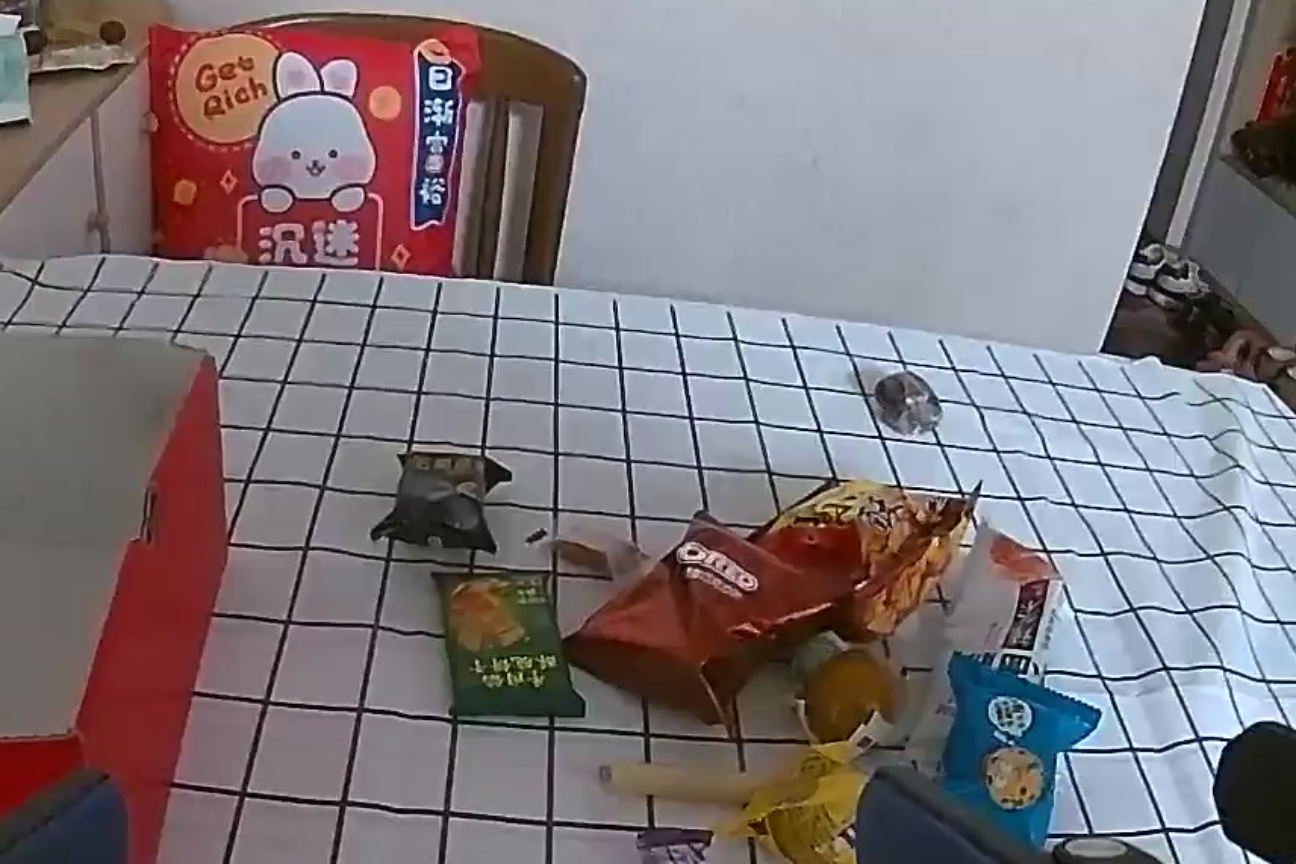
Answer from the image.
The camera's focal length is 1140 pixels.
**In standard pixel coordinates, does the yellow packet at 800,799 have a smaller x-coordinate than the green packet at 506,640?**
no

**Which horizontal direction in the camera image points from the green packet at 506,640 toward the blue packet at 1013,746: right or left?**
right

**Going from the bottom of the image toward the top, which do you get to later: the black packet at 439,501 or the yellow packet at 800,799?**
the black packet

